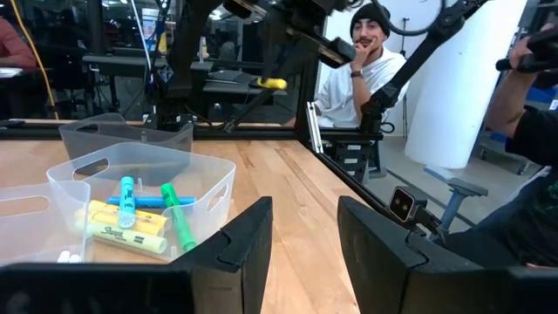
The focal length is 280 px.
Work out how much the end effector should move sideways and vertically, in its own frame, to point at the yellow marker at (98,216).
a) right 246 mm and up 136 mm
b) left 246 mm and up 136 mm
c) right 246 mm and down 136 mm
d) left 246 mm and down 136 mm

d

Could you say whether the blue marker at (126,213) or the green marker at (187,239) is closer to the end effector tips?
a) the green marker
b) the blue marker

a

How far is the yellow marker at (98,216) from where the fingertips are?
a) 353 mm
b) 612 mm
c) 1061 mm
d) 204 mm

a

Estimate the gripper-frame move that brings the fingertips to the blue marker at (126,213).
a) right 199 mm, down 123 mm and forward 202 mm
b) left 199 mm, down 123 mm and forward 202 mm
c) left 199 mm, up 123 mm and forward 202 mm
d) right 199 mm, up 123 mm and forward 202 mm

b

